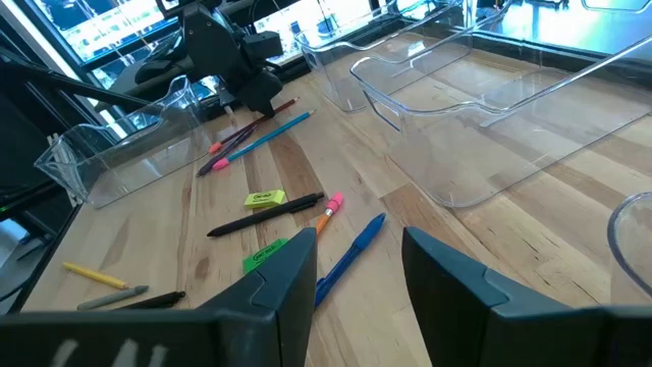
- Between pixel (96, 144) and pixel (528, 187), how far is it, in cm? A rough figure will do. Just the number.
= 70
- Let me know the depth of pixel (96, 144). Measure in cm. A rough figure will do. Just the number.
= 61
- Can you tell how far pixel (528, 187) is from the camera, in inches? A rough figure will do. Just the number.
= 11
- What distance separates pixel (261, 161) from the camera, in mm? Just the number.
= 481
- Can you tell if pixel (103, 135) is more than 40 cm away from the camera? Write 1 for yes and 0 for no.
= 1
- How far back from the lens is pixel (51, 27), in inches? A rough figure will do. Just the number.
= 99
